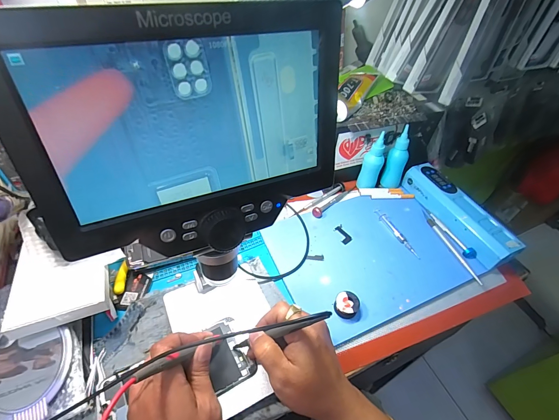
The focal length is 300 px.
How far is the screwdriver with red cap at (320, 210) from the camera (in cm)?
53.5
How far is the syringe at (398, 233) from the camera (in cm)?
49.4
